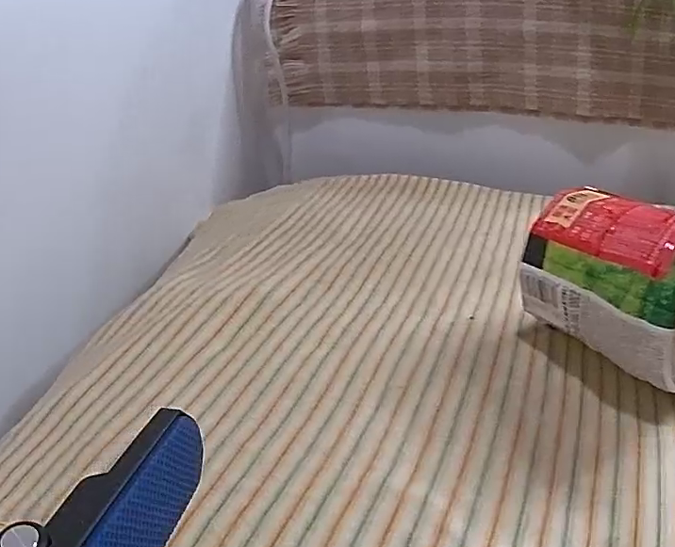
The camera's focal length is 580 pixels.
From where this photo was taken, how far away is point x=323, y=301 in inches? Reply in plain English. 13.5 in, roughly.
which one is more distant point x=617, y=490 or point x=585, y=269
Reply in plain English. Point x=585, y=269 lies farther out.
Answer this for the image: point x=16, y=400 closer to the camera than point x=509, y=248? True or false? True.
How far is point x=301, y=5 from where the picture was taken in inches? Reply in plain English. Estimated at 20.2 in.
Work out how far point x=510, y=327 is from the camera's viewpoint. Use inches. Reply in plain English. It's 12.1 in away.
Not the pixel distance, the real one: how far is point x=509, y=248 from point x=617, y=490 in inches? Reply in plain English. Around 8.6 in, point to point.
